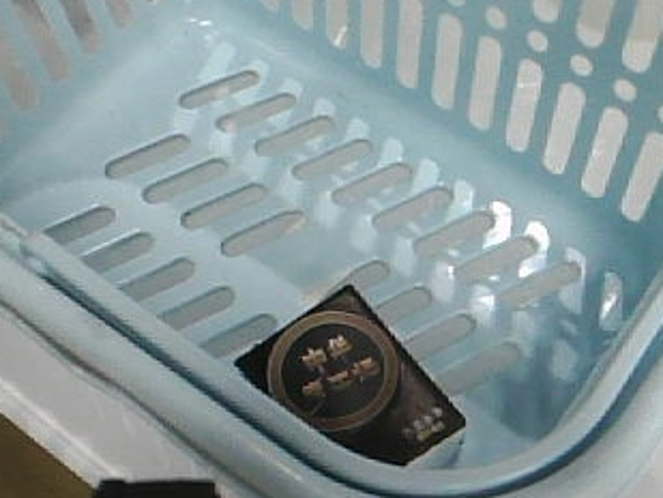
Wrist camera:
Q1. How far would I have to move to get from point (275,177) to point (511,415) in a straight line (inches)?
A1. 5.8in

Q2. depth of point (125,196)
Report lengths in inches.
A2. 18.3in

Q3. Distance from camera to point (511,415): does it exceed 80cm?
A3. no

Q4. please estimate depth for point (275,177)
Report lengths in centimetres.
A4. 46.7cm

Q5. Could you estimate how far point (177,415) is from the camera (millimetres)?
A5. 228mm

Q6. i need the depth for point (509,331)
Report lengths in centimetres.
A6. 42.4cm

